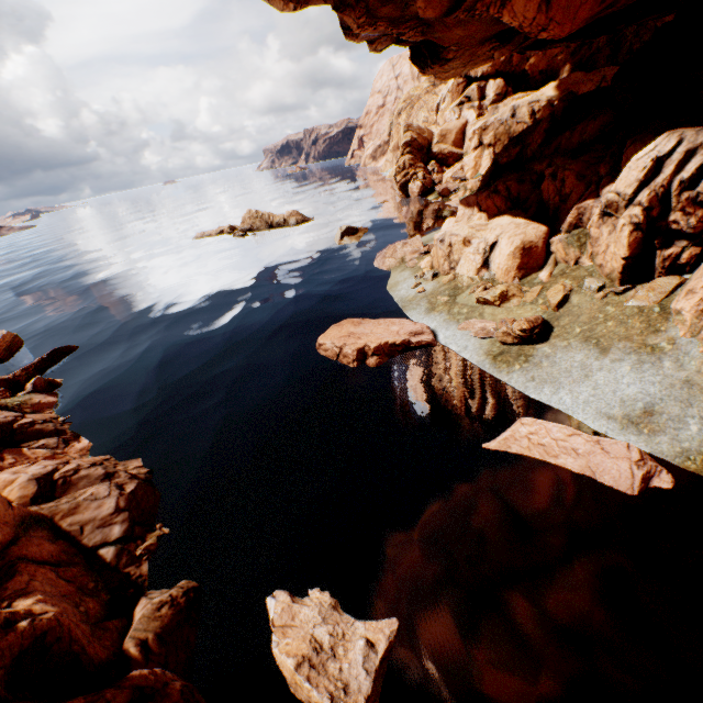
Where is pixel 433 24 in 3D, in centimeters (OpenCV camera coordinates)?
(371, -1481, 1593)

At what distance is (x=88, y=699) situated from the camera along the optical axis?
177 inches

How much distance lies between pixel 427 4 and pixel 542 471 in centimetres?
1686

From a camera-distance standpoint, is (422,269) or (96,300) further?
(96,300)

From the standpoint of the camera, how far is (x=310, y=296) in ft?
74.0

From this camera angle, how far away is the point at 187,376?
16.6 metres

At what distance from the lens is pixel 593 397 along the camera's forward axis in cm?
1044

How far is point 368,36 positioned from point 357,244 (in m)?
14.7

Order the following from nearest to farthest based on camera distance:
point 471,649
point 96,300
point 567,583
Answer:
point 471,649
point 567,583
point 96,300

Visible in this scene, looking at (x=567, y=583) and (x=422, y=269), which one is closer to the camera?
(x=567, y=583)

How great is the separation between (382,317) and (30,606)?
50.5ft

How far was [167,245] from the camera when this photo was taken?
4822 centimetres

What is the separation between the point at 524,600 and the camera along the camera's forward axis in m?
6.83

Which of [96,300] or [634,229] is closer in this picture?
[634,229]

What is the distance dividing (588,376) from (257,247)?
3374 cm

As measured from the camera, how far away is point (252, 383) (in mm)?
15125

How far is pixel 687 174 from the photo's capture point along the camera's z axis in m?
9.91

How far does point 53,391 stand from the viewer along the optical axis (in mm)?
17719

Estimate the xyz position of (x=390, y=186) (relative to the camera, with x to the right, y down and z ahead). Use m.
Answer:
(6.55, -27.78, 59.06)

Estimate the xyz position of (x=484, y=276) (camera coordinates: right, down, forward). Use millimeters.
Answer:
(6366, -3589, 16766)

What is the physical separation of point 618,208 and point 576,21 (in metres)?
7.55

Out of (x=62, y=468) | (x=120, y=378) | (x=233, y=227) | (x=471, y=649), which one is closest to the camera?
(x=471, y=649)

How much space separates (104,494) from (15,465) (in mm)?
3963
